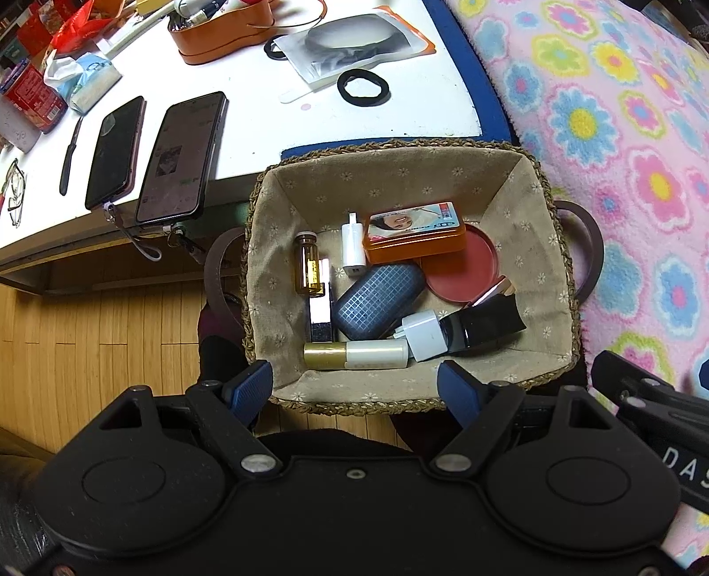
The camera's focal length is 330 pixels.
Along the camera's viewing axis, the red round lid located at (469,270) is 11.7 inches out.
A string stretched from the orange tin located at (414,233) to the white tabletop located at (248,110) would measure 8.7 inches.
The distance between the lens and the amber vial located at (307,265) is 11.1 inches.
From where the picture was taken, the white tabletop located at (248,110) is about 11.8 inches away.
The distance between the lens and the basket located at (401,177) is 10.2 inches.
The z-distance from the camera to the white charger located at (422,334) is 10.2 inches.
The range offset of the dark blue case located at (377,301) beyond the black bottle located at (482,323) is 1.4 inches.
